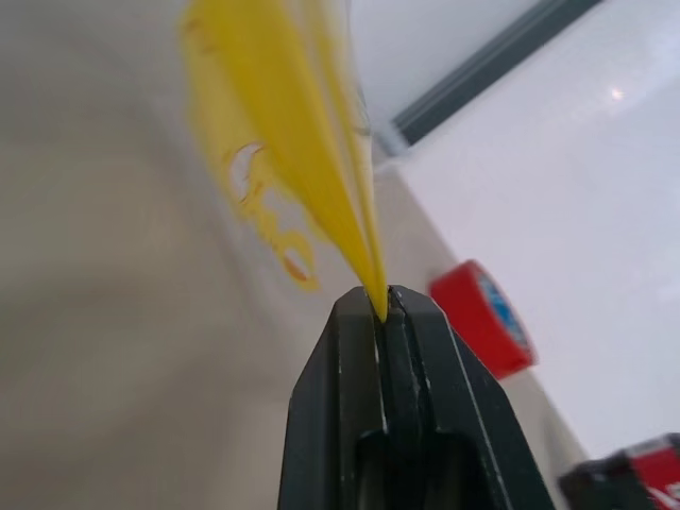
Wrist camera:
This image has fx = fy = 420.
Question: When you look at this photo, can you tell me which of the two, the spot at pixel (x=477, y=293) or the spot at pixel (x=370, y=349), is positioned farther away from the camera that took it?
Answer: the spot at pixel (x=477, y=293)

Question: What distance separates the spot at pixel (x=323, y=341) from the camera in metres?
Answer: 0.073 metres

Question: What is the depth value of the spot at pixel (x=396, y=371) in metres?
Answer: 0.065 metres

